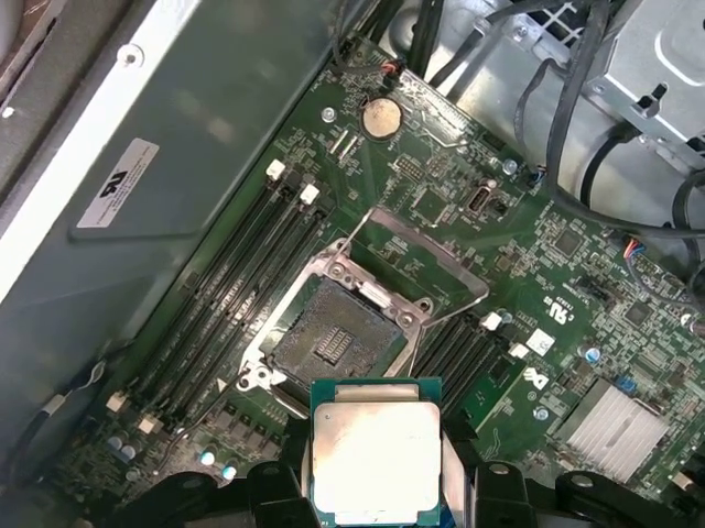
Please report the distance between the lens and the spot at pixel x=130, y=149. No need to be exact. That's 12 centimetres.
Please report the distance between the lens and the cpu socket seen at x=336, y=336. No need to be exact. That's 24 centimetres.
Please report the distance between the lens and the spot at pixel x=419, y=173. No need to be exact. That's 24 centimetres.
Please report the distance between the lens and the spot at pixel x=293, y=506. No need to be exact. That's 9 centimetres.
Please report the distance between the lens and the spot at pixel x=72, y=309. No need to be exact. That's 15 centimetres.
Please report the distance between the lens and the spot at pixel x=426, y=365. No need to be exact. That's 24 centimetres.
